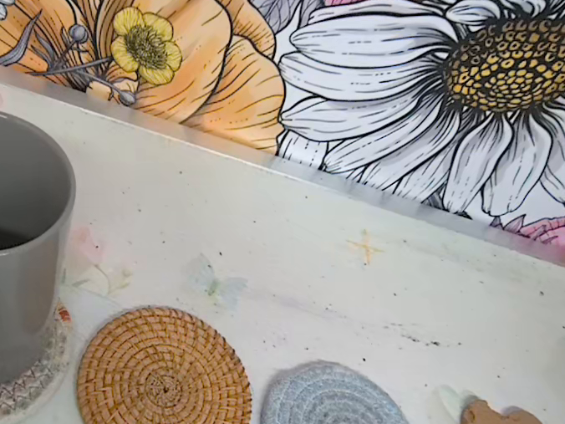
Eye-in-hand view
* **sensor-to-surface at (466,38) distance:** 0.48 m
* **3D dist the surface at (475,420) to the surface at (466,38):** 0.27 m
* **more distant of the surface at (475,420) / the surface at (552,370):** the surface at (552,370)
* **the surface at (410,17) observed depth:** 0.46 m
* **depth to the surface at (117,116):** 0.48 m
